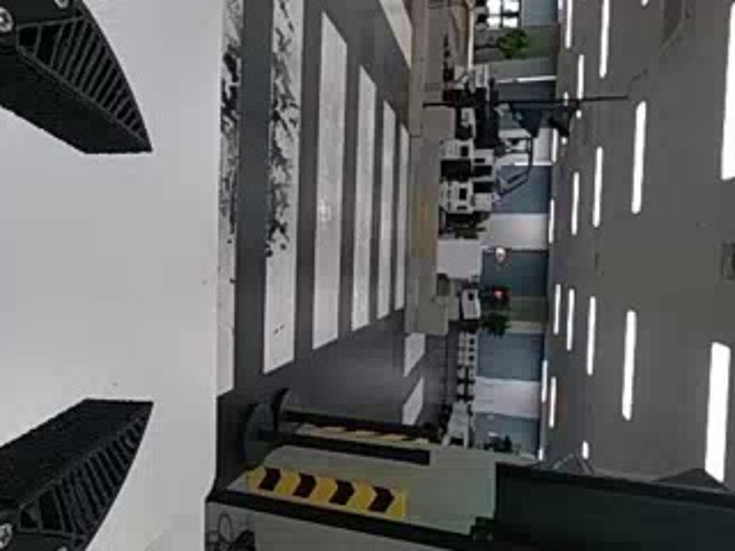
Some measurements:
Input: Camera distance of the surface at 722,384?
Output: 366 centimeters
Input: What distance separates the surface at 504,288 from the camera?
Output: 1408 centimeters
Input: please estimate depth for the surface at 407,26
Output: 601 centimeters
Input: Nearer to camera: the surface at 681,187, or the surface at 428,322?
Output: the surface at 681,187
